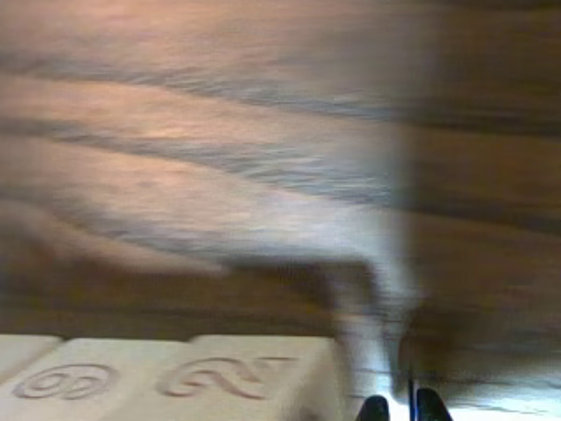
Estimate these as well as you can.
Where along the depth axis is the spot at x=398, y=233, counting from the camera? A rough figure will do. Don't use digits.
ninety-three millimetres

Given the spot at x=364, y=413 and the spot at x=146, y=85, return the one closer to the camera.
the spot at x=364, y=413

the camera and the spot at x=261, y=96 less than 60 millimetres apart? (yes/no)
no

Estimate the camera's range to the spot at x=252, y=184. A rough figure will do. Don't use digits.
one hundred two millimetres

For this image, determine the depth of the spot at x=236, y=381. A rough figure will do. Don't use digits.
ninety-five millimetres

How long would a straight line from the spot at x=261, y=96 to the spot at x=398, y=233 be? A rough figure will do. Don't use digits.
thirty-two millimetres

